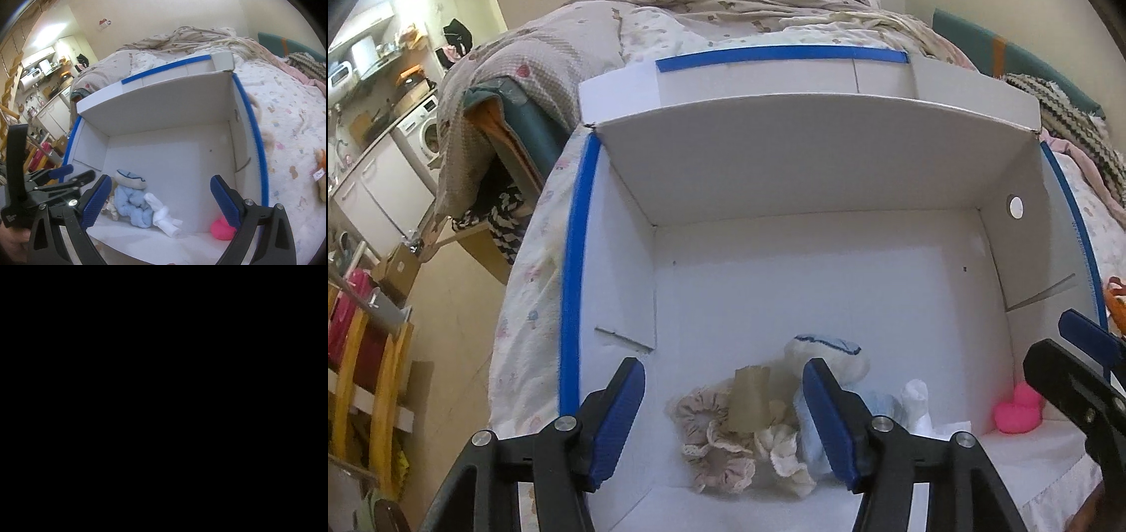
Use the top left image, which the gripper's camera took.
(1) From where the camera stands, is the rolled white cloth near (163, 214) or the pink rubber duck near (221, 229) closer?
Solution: The pink rubber duck.
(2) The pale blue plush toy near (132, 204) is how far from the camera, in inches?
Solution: 8.1 inches.
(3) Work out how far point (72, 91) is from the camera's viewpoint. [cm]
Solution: 46.4 centimetres.
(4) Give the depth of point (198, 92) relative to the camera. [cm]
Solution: 18.2 centimetres.
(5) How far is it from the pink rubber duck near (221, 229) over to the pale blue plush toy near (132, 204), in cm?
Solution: 15.8 centimetres.
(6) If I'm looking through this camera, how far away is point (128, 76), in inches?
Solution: 26.8 inches.
